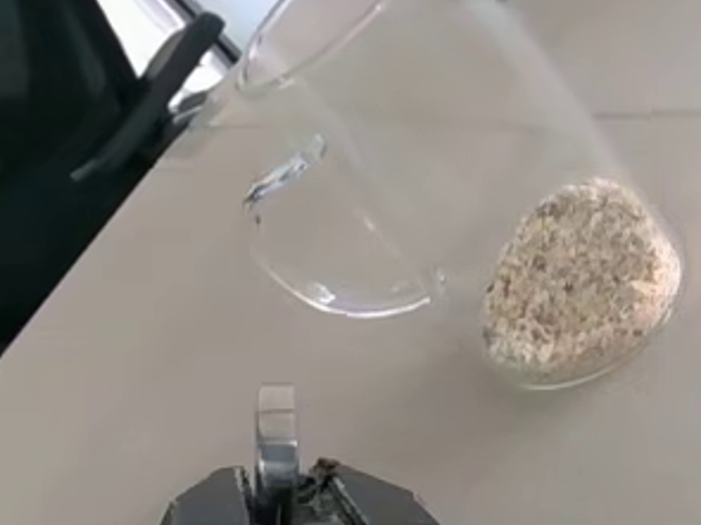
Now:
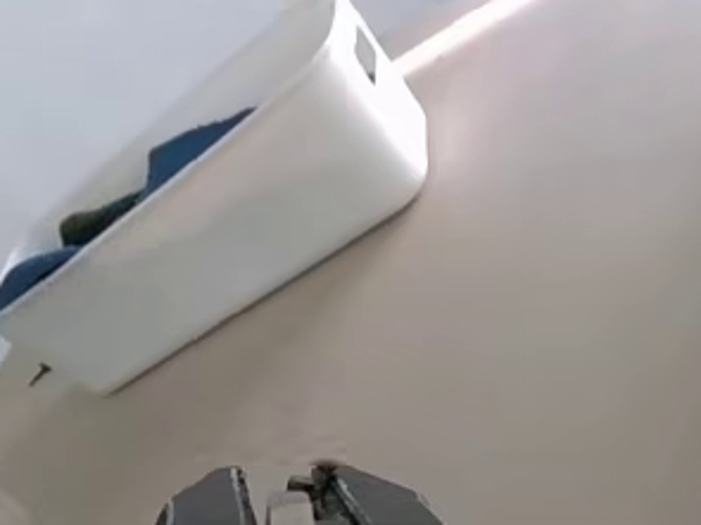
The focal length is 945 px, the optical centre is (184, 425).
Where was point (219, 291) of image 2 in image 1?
out of view
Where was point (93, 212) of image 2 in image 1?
out of view
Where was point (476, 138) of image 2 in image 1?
out of view
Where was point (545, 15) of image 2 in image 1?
out of view
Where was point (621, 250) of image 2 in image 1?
out of view
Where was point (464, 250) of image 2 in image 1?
out of view
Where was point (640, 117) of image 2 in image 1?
out of view
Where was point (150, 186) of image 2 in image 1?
out of view
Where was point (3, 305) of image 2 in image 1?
out of view
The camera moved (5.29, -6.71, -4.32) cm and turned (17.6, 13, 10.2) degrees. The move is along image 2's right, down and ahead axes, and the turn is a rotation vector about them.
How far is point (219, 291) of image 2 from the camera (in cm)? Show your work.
In image 1: out of view, so can't triangulate
Depth by eye ~ 48.0 cm
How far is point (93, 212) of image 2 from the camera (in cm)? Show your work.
In image 1: out of view, so can't triangulate
Depth by eye ~ 55.0 cm
